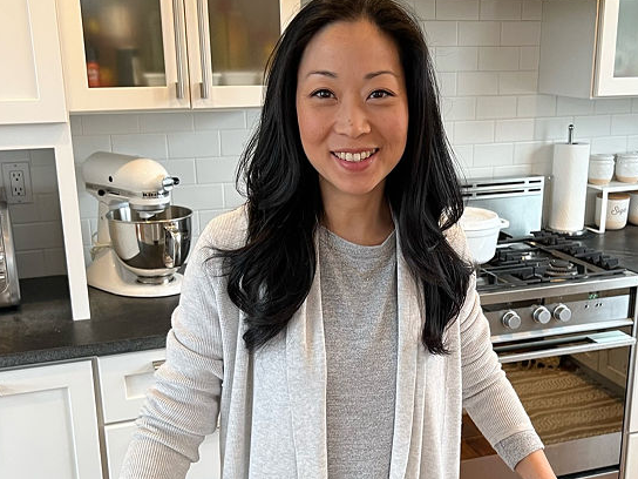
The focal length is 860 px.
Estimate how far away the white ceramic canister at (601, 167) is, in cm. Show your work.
Edges: (601, 153), (601, 185)
Real size ≈ 12.2 cm
Size in the image = 185 - 153 = 32 px
Depth = focal length * real size / size in the image = 860 * 12.2 / 32 = 327.9 cm
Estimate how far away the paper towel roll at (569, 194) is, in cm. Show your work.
Edges: (572, 143), (566, 233)
Real size ≈ 34.5 cm
Size in the image = sqrt((572 - 566)^2 + (233 - 143)^2) = 90 px
Depth = focal length * real size / size in the image = 860 * 34.5 / 90 = 329.7 cm
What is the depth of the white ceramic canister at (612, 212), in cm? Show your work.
Edges: (612, 194), (612, 230)
Real size ≈ 14.1 cm
Size in the image = 230 - 194 = 36 px
Depth = focal length * real size / size in the image = 860 * 14.1 / 36 = 336.8 cm
